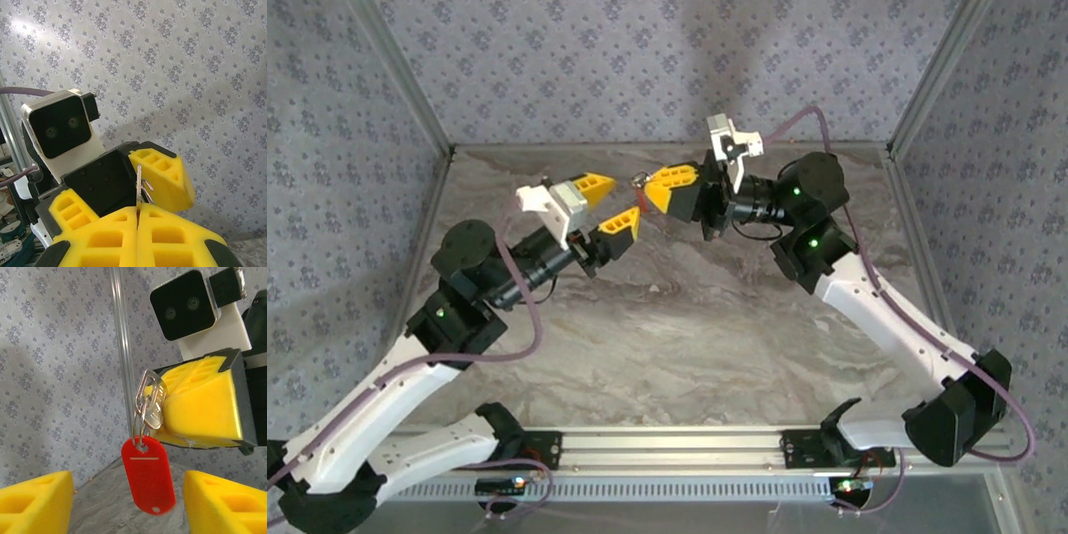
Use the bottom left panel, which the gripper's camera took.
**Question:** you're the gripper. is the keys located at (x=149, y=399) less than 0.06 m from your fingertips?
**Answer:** yes

